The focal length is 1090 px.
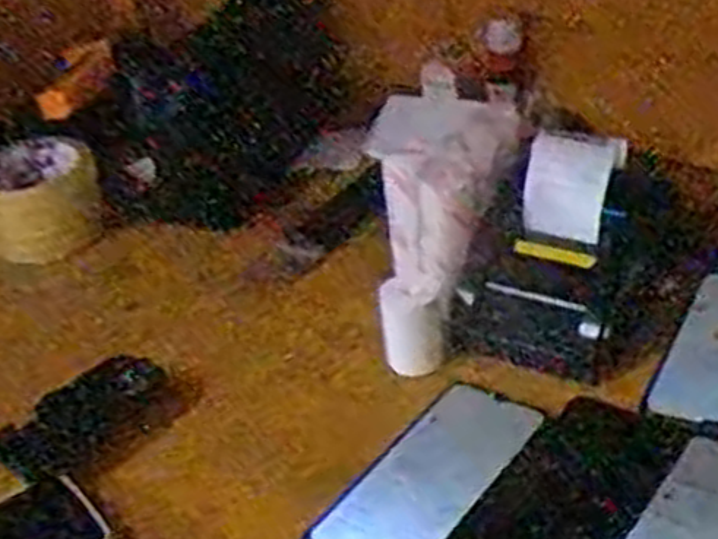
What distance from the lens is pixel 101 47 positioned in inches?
30.60

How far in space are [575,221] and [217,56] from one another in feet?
0.96

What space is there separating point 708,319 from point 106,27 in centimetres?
44.6

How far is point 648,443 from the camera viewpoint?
0.65 meters

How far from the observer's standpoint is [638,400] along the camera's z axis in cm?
67.2

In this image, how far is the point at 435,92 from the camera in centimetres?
98.7

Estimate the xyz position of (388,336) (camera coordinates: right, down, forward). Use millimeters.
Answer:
(20, 44, 724)

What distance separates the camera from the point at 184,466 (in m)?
0.71

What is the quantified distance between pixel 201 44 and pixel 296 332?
0.22 metres

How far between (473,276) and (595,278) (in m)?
0.08

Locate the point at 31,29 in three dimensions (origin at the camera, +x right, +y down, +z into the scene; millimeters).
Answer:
(-219, -161, 756)

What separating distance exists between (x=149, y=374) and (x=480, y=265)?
234 mm

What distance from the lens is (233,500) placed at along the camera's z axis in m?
0.69

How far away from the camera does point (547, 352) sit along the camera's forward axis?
2.310 feet

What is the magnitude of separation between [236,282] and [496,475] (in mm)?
273

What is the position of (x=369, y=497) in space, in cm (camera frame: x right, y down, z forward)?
(0.6, 13.2, 63.9)

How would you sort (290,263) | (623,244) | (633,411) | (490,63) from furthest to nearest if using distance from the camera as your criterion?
(490,63) → (290,263) → (623,244) → (633,411)

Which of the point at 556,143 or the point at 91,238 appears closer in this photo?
the point at 556,143

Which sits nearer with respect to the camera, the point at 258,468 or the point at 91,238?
the point at 258,468

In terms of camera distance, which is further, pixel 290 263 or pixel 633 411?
pixel 290 263

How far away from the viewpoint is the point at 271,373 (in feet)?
2.48

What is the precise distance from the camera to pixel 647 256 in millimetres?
732

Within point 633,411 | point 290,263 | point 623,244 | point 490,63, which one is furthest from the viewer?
point 490,63
